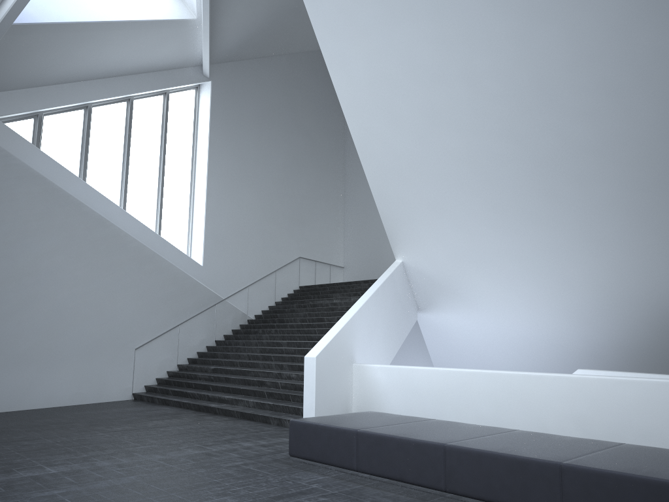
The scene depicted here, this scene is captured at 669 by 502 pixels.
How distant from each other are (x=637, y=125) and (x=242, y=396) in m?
9.06

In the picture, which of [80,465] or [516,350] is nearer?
[80,465]

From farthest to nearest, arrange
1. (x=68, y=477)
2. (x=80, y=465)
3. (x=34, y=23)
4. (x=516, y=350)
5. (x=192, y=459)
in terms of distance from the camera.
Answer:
(x=516, y=350) > (x=34, y=23) > (x=192, y=459) > (x=80, y=465) > (x=68, y=477)

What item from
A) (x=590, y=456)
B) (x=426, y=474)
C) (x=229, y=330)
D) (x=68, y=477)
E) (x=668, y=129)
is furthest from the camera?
(x=229, y=330)

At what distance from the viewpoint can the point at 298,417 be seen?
10502 mm

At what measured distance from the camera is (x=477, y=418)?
9.54 metres

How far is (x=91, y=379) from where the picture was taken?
13.8 metres

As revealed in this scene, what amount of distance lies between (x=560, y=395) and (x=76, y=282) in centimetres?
1075

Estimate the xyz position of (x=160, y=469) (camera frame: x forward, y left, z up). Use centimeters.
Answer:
(685, 206, -259)

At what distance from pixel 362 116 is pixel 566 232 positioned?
4.72 metres

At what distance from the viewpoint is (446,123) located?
1080 centimetres

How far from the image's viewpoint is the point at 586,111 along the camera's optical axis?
28.8 ft

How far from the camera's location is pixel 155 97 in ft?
55.6

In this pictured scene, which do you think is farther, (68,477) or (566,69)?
(566,69)

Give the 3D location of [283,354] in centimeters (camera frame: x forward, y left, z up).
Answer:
(1464, 130, -262)

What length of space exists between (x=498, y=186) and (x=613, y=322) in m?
3.86

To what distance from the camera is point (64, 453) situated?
25.3 ft

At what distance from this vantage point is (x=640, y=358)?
12.3 metres

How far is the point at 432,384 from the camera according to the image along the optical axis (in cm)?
1027

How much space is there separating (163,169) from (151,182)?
1.79 feet

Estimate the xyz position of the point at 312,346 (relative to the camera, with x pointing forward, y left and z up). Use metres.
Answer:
(14.39, 0.54, -2.36)

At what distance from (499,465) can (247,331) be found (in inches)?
521
